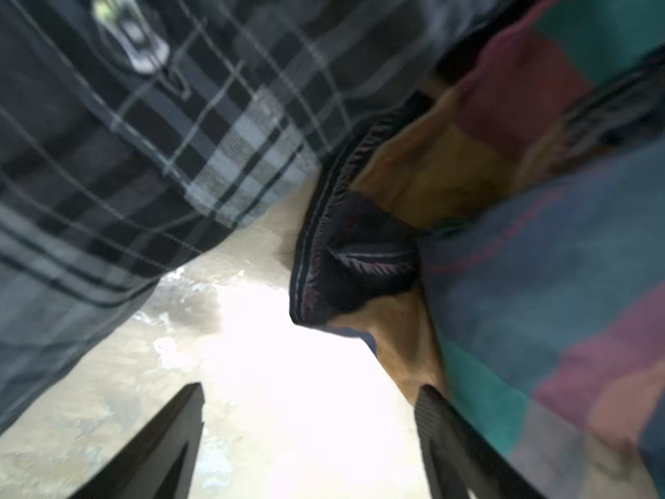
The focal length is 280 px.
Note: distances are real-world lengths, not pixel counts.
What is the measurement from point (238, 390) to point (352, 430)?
0.204 ft

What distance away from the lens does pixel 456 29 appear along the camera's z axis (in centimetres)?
6.2

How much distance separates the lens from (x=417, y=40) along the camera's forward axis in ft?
0.19

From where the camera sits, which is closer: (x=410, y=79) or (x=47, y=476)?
(x=410, y=79)

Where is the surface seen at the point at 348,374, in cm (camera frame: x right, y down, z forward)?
(0.7, 5.4, 13.3)

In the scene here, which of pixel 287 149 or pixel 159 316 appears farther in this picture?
pixel 159 316

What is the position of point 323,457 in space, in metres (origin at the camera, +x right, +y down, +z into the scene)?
(-0.005, 0.101, 0.149)

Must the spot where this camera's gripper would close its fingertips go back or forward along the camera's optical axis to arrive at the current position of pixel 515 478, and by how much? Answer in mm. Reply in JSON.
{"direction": "back", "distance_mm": 30}

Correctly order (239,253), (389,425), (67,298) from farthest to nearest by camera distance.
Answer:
(389,425) > (239,253) > (67,298)

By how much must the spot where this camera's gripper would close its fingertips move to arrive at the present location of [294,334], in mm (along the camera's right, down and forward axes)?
(-7, -14, 25)

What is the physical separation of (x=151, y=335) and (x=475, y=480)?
4.49 inches

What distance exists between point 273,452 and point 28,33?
0.540 ft

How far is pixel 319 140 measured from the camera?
0.07 m

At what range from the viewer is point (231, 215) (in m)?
0.07

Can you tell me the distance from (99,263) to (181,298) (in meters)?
0.05

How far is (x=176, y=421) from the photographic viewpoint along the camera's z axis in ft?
0.23

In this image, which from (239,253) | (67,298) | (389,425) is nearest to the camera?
(67,298)

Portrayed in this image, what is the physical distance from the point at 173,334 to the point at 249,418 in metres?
0.05

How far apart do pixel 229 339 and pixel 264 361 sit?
0.02m

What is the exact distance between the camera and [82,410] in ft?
0.36

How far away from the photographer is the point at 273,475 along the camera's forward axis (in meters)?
0.15

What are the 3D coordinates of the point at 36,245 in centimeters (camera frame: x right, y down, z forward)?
(-5.8, -0.1, 5.0)

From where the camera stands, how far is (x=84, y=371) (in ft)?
0.34

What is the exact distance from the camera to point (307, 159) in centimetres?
6.9

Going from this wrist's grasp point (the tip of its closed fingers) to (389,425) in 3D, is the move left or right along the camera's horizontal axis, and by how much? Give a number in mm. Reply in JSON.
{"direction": "right", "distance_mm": 38}

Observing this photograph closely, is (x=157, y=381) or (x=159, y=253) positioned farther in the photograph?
(x=157, y=381)

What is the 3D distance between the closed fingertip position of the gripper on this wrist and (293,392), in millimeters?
39
